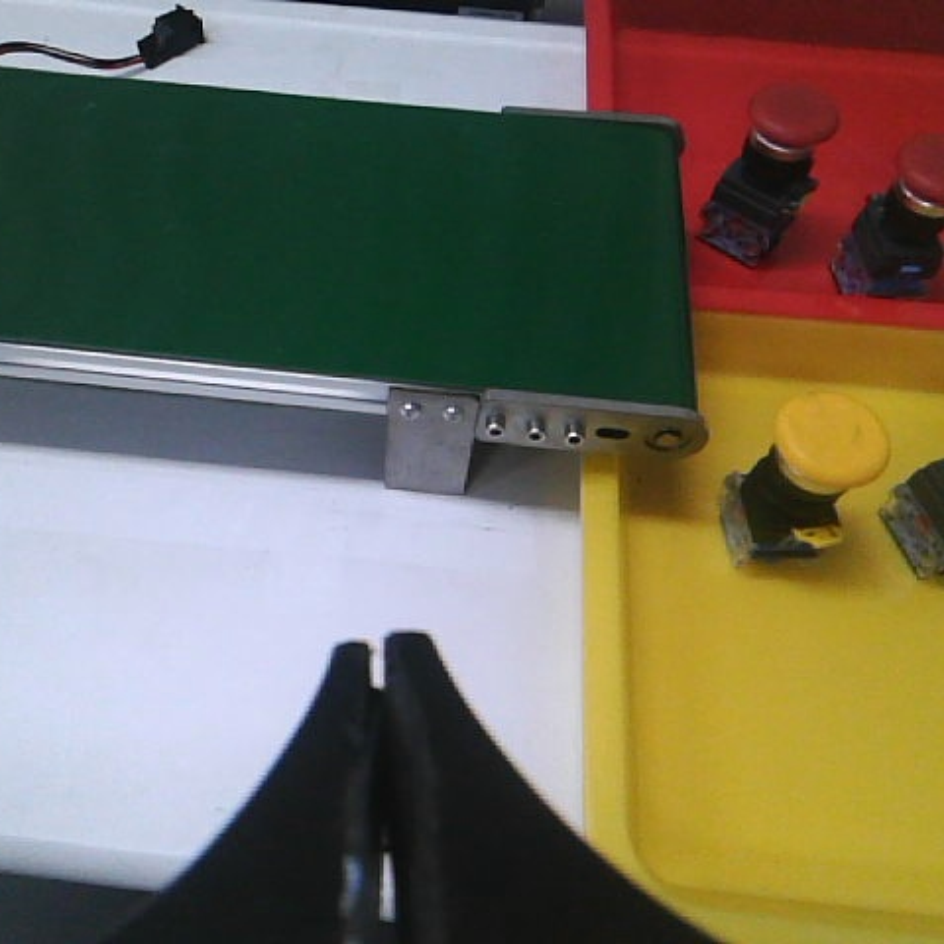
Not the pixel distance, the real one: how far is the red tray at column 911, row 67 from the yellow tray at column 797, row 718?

39.9 centimetres

